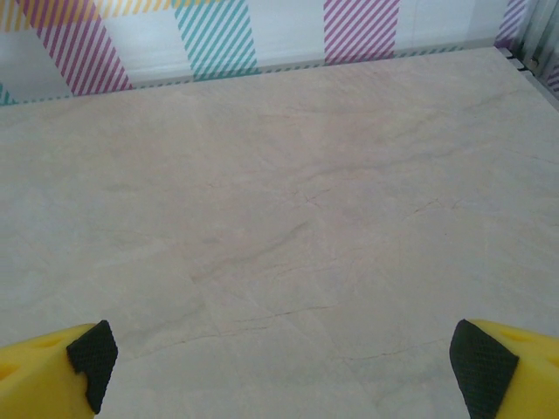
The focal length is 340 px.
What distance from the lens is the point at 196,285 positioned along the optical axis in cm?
24.1

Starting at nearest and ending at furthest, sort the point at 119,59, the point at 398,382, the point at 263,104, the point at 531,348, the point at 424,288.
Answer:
1. the point at 531,348
2. the point at 398,382
3. the point at 424,288
4. the point at 263,104
5. the point at 119,59

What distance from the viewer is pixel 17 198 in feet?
1.072

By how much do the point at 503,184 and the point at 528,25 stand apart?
0.903 ft

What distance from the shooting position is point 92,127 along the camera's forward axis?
39.4cm

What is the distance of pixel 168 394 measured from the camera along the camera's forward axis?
195 millimetres

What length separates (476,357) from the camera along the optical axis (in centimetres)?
8.2

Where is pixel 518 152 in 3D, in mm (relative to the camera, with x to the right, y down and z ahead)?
(204, -49, 286)

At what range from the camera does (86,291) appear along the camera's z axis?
248mm

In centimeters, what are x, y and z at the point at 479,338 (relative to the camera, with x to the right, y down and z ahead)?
(4.9, 3.0, 8.1)

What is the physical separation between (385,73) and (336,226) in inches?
9.05

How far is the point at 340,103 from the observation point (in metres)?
0.365

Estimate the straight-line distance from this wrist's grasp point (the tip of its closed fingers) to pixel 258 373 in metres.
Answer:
0.120

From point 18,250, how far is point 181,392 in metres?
0.195

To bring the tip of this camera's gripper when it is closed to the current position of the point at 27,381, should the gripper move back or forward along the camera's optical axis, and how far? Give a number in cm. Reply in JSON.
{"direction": "back", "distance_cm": 2.8}

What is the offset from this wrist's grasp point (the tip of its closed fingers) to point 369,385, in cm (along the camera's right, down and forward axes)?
(4.9, 6.0, 9.3)

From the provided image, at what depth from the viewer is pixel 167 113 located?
39.4 cm

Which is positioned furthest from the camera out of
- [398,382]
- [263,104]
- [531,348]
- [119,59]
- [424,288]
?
[119,59]

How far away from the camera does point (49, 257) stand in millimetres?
274

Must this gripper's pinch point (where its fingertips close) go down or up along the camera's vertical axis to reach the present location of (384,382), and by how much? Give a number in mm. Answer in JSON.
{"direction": "down", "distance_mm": 59}

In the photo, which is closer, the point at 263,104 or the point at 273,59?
the point at 263,104

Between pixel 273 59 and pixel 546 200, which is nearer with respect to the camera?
pixel 546 200

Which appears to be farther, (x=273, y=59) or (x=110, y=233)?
(x=273, y=59)

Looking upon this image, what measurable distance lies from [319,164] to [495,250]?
0.150 m

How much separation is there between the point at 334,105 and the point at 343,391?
27.7 cm

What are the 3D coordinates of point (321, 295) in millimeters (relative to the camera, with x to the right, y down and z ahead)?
(30, 55, 224)
